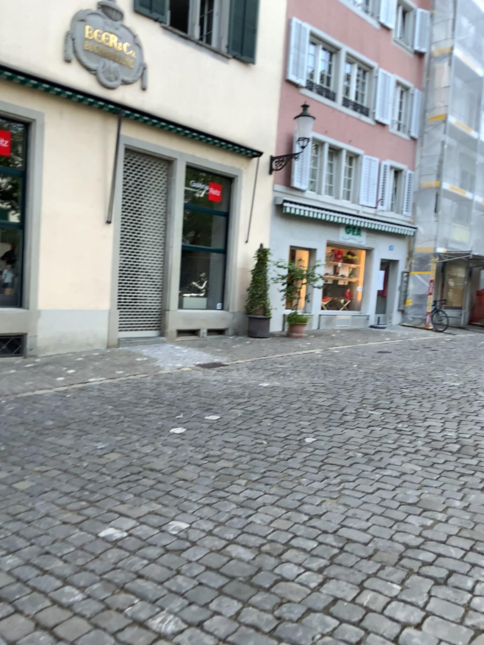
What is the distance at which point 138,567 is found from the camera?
257 cm

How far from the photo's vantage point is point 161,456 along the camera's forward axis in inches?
167

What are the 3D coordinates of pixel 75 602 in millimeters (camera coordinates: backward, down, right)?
(-2303, 1216, -723)

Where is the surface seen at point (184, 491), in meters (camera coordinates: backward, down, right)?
(-3.50, 1.12, -0.39)

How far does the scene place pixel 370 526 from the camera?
9.66 feet

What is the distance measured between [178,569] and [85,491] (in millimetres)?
1229

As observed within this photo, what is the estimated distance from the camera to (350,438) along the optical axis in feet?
15.1

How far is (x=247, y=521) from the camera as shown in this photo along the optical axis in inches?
119

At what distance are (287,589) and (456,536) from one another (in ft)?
3.43

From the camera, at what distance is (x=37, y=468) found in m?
3.94

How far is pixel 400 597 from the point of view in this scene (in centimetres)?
229

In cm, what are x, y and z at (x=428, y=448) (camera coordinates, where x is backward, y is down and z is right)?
(-431, 103, 150)

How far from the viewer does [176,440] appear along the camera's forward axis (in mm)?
4648

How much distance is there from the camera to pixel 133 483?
3.65 metres
